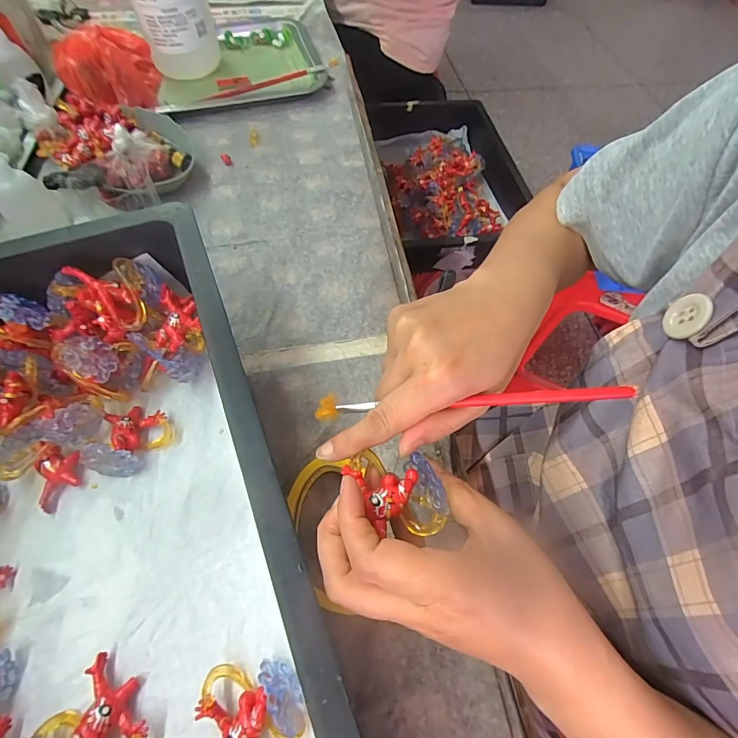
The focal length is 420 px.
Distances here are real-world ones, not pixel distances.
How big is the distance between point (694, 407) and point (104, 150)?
54.4cm

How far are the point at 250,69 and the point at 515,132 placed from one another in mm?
1417

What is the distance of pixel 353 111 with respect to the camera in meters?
0.54

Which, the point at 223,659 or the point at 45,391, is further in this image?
the point at 45,391

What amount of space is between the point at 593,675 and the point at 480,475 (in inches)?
8.06

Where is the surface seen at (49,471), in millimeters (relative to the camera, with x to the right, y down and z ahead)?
(-218, 70, 284)

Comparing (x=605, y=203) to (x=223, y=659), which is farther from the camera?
(x=605, y=203)

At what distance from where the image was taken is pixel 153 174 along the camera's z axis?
0.45m

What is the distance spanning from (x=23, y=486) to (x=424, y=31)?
3.505 feet

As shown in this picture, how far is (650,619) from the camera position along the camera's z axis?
8.65 inches

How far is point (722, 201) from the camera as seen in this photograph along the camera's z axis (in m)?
0.21

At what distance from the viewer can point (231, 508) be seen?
287 mm

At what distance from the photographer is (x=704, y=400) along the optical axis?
0.19 metres

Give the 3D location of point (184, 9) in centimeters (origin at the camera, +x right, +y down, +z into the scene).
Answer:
(-21.9, -42.6, 49.5)

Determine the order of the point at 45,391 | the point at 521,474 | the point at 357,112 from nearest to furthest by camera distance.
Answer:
the point at 45,391 < the point at 521,474 < the point at 357,112

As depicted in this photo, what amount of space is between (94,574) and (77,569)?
0.039 feet

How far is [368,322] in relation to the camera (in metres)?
0.38

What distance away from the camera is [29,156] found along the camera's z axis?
459 millimetres

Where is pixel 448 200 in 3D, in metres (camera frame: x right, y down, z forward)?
(0.157, -0.335, 0.827)

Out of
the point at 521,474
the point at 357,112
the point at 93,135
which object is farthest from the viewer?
the point at 357,112

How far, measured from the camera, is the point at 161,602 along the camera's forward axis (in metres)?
0.26

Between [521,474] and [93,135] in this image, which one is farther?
[93,135]

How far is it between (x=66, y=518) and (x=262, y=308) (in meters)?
0.21
